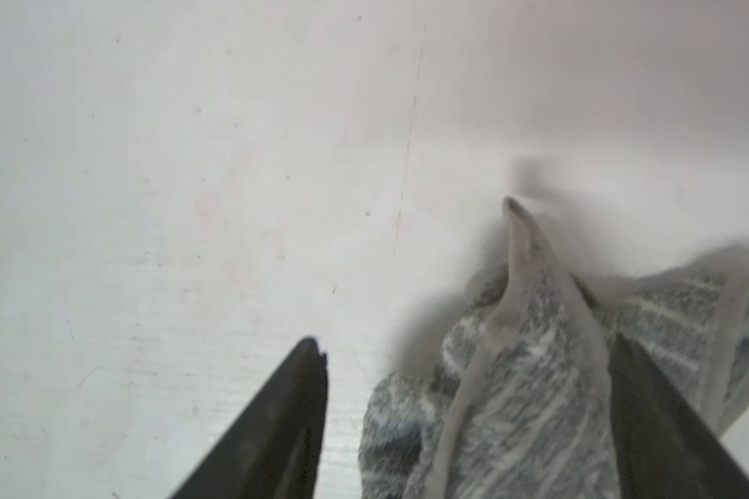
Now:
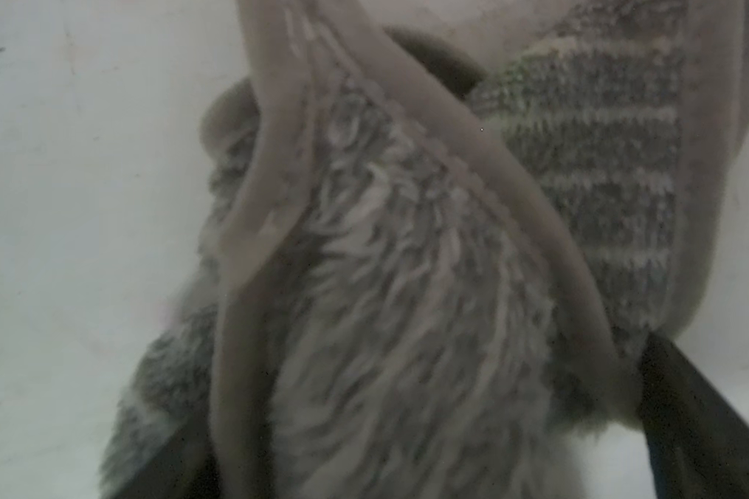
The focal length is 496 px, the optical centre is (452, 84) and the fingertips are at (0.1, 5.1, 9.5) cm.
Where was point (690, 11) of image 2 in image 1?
[714, 317]
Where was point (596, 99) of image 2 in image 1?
[658, 341]
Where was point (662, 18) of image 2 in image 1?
[700, 314]
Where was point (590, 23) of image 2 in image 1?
[663, 299]
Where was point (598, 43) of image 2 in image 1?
[664, 311]
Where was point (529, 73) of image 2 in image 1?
[623, 312]
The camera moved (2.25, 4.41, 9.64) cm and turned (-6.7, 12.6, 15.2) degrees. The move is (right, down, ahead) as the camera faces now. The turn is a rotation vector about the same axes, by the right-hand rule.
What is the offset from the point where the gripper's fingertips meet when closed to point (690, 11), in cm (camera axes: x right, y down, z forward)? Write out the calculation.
Same point in image 1: (714, 317)
Lens distortion: small, but non-square pixels can throw off triangulation
Depth: about 8.5 cm
Right of the camera = (x - centre x) * depth / focal length = (690 - 452) * 8.5 / 496 = 4.1 cm
Down from the camera = (y - centre y) * depth / focal length = (11 - 84) * 8.5 / 496 = -1.3 cm
From the fingertips = (right, down, depth) - fingertips = (4.1, -1.3, 8.5) - (0.1, 5.1, 9.5) = (4.0, -6.4, -1.0) cm
Between the fingers? no
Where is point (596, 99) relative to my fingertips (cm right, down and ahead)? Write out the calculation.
Same point in image 1: (658, 341)
Lens distortion: small, but non-square pixels can throw off triangulation
Depth: about 8.5 cm
Right of the camera = (x - centre x) * depth / focal length = (596 - 452) * 8.5 / 496 = 2.5 cm
Down from the camera = (y - centre y) * depth / focal length = (99 - 84) * 8.5 / 496 = 0.3 cm
From the fingertips = (right, down, depth) - fingertips = (2.5, 0.3, 8.5) - (0.1, 5.1, 9.5) = (2.4, -4.8, -1.0) cm
Between the fingers? no
